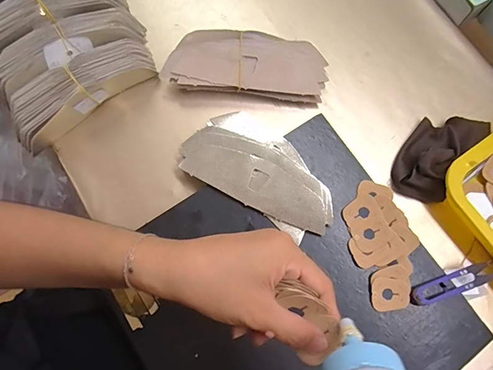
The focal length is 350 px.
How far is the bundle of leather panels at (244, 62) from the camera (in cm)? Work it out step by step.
Edge pixels: (165, 60), (328, 80)
True span ≈ 20.1 cm
Apparent span = sqrt((328 - 165)^2 + (80 - 60)^2) = 164 px
Distance = focal length * true span / apparent span = 350 * 20.1 / 164 = 42.9 cm
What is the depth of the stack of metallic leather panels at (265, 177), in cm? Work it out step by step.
Edge pixels: (193, 134), (332, 223)
True span ≈ 18.0 cm
Apparent span = sqrt((332 - 193)^2 + (223 - 134)^2) = 165 px
Distance = focal length * true span / apparent span = 350 * 18.0 / 165 = 38.2 cm
